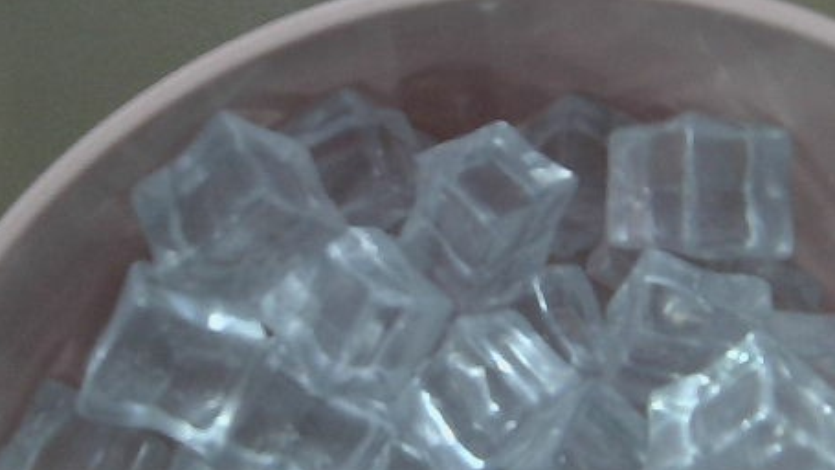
the ice located at (700,184) measured width	1.2 in
